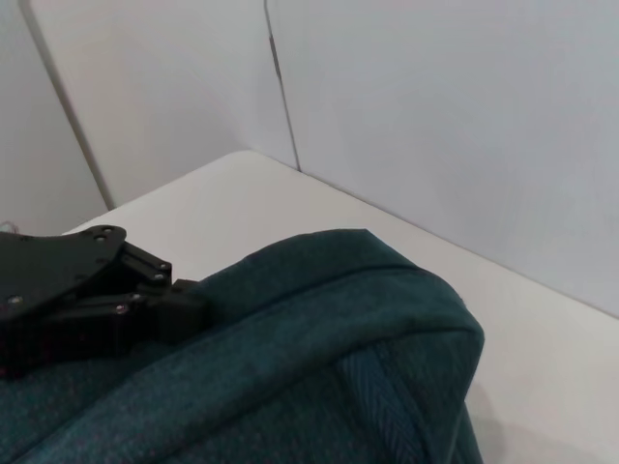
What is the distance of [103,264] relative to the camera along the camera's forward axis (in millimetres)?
225

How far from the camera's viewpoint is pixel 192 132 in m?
0.788

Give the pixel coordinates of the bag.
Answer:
(319, 358)

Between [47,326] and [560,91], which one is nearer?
[47,326]

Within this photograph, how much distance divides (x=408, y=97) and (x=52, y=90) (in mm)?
974

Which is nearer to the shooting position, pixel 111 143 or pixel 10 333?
pixel 10 333

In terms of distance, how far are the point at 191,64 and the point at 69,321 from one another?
0.534 metres

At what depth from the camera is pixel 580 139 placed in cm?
35.6

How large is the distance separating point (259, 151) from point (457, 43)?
338mm

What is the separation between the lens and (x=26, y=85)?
1.154m

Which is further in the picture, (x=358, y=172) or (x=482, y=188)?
(x=358, y=172)

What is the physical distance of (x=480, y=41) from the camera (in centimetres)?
37.1

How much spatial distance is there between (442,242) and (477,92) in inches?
5.98

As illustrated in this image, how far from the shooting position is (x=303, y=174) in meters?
0.634

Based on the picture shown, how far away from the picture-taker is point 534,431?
0.351 m

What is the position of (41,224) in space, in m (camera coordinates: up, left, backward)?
(0.021, 0.610, -1.314)

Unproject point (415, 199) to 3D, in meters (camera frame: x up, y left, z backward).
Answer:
(0.030, -0.087, -0.510)

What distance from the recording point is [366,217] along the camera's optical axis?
0.554 meters
